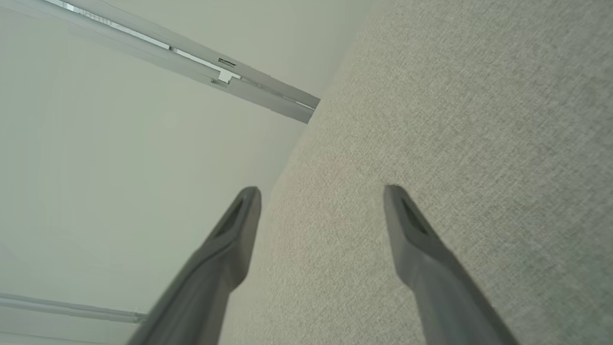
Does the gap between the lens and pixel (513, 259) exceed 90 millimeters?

yes

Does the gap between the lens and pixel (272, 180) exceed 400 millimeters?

yes

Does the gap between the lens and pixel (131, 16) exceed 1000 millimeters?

no

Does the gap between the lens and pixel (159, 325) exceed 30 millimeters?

yes

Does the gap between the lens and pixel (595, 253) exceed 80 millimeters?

yes

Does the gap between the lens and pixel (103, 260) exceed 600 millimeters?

yes

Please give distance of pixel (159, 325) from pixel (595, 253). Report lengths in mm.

145 millimeters

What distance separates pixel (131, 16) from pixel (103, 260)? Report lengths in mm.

753 millimeters

